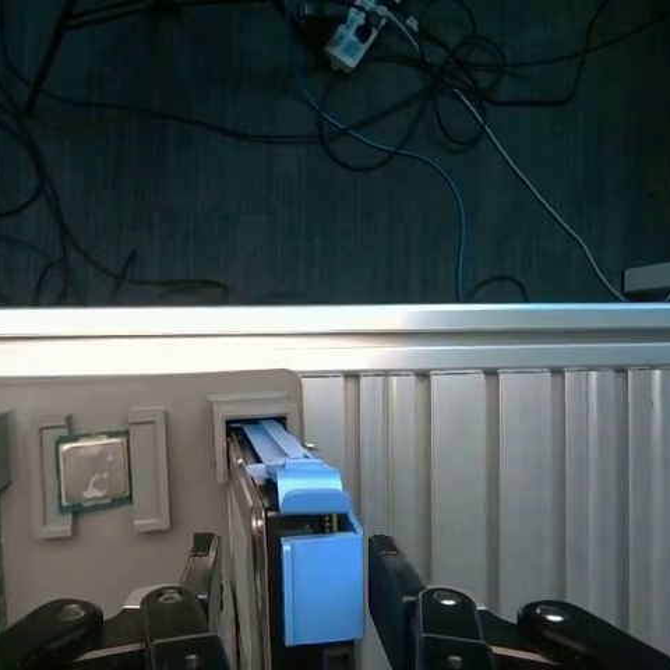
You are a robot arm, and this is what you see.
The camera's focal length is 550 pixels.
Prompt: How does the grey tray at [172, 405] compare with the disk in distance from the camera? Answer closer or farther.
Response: farther

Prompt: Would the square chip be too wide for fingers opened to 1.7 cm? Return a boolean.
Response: true

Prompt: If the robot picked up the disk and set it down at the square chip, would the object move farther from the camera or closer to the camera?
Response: farther

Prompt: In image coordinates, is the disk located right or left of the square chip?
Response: right

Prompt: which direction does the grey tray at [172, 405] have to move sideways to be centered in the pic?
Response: right

